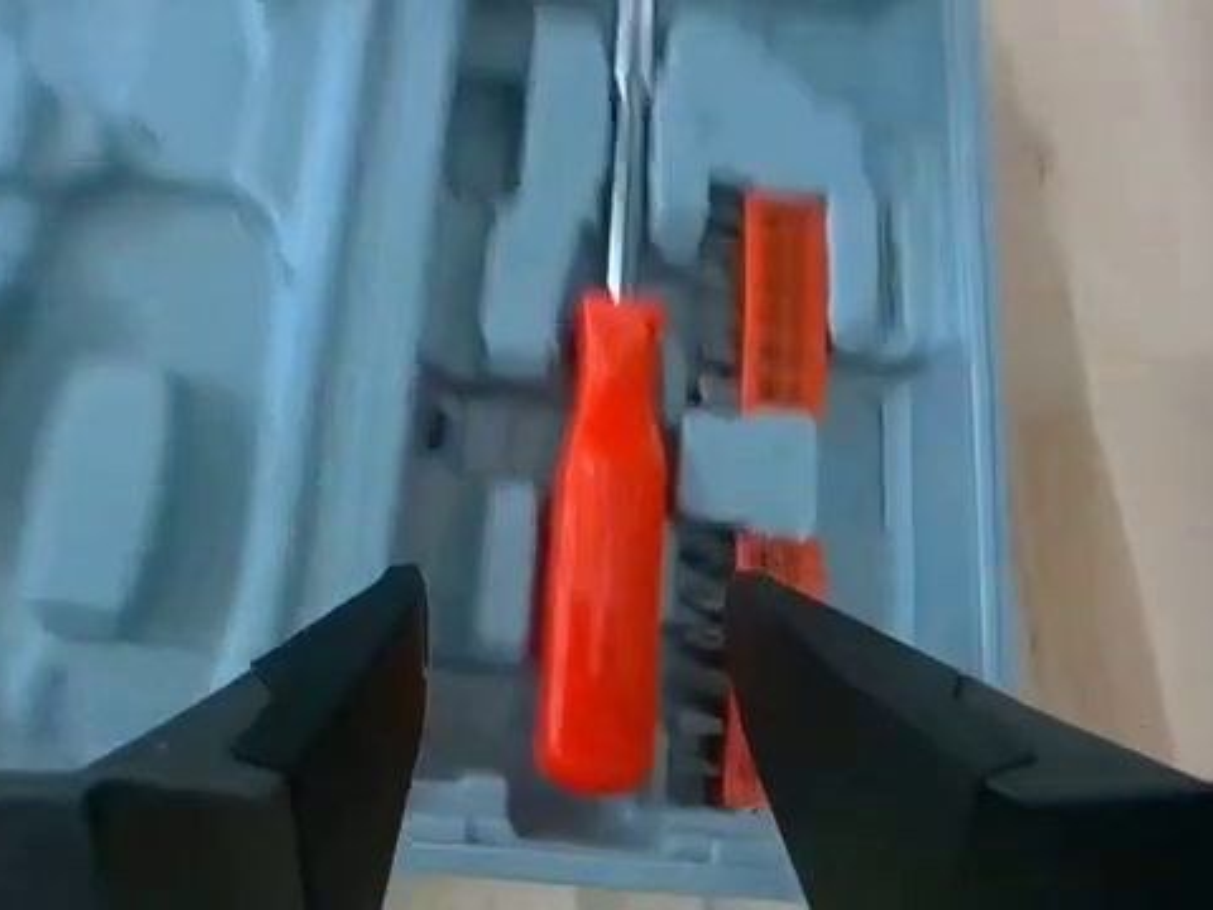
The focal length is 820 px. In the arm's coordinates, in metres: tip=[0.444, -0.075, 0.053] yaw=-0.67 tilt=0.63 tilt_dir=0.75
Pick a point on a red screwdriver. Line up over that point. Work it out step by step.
Red screwdriver: pixel (600, 575)
Spot straight below the gripper: (533, 628)
Offset right in the image ≈ 0.011 m
Offset up in the image ≈ 0.009 m
Image right, in the arm's axes = (cos(yaw), sin(yaw)) = (cos(-0.67), sin(-0.67)) = (0.784, -0.621)
Image up, in the arm's axes = (-sin(yaw), cos(yaw)) = (0.621, 0.784)
Move = offset right · image right + offset up · image up = 0.011 · (0.784, -0.621) + 0.009 · (0.621, 0.784) = (0.014, 0.000) m
Goal = tip + move = (0.444, -0.075) + (0.014, 0.000) = (0.458, -0.075) m
Distance to move = √(0.014² + 0.000²) = 0.014 m
Already lined up (within 0.02 m)? 0.014 < 0.02, so yes
